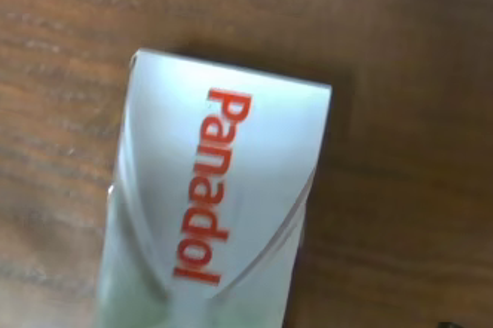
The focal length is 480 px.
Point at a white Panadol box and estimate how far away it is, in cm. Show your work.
Location: (223, 123)
Endpoints: (103, 251), (289, 285)
Apparent size = sqrt((289 - 103)^2 + (285 - 251)^2) = 189 px
True size: about 4.6 cm
Depth = focal length * true size / apparent size = 480 * 4.6 / 189 = 11.7 cm
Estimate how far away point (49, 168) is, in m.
0.14
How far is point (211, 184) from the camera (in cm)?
11.6
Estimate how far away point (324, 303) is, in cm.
14.6
